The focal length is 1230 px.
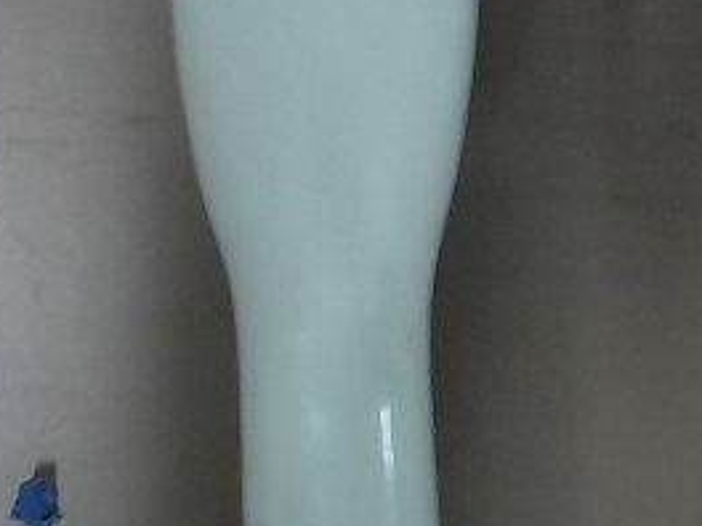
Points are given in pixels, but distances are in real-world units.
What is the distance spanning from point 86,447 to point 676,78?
19.0 cm

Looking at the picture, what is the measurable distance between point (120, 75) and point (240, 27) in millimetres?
189

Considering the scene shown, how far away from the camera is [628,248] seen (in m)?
0.34

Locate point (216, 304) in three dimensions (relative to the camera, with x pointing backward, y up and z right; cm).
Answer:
(-33.8, -1.1, -3.7)

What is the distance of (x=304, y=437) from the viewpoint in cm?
14.0

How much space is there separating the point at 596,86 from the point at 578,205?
32 millimetres

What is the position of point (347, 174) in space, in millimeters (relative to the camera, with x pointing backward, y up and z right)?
(-143, 10, -1)

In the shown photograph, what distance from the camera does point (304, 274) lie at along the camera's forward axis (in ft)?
0.47

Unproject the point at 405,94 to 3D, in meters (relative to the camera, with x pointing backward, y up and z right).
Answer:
(-0.145, 0.020, 0.006)

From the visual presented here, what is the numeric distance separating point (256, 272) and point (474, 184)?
196 mm

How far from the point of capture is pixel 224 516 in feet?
1.16

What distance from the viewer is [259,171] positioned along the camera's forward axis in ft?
0.47

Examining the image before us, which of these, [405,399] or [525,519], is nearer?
[405,399]

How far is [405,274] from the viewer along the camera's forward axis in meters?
0.14

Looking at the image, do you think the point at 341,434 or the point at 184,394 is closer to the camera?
the point at 341,434

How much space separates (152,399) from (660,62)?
0.538ft

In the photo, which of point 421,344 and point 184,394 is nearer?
point 421,344

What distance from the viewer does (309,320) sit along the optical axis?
14.2 centimetres

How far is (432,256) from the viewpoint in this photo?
150 mm

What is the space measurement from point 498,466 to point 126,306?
11.4 centimetres

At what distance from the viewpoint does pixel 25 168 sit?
12.93 inches
